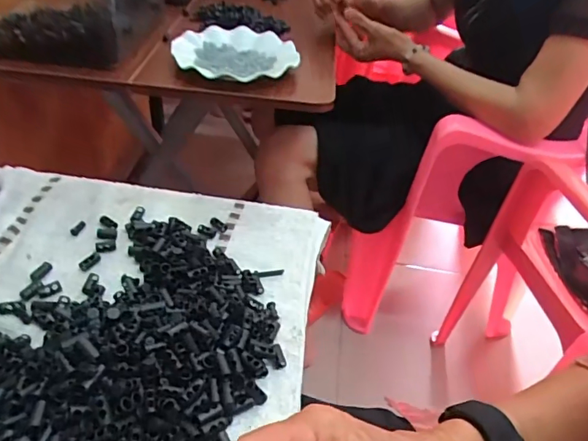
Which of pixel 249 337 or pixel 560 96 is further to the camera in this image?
pixel 560 96

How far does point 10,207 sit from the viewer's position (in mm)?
477

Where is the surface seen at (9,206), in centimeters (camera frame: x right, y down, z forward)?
(-27.8, -1.4, 47.6)

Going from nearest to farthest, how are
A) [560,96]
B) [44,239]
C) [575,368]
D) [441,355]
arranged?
[575,368]
[44,239]
[560,96]
[441,355]

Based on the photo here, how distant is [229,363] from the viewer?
0.35 metres

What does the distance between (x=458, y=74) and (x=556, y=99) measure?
0.469 ft

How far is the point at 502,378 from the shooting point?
1099 millimetres

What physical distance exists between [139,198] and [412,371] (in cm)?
79.5

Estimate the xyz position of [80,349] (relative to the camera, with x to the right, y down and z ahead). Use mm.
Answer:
(-140, 85, 320)

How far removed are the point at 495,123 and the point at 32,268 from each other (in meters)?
0.62

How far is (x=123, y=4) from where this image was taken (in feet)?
2.40

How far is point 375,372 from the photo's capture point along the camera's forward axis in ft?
3.54

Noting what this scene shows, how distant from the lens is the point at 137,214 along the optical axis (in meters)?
0.48

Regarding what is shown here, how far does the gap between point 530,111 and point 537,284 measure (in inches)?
10.26

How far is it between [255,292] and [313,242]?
3.88 inches

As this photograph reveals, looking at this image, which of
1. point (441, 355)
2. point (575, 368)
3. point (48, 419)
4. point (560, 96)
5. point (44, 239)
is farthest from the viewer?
point (441, 355)

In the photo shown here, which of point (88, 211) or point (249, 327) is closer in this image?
point (249, 327)

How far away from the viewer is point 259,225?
0.50 m

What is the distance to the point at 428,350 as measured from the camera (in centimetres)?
107.5

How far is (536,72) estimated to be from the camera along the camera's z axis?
0.67 meters

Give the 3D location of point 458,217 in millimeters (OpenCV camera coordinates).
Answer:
(299, -5, 884)

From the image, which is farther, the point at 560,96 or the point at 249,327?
the point at 560,96

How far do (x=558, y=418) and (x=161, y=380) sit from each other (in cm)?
25.8
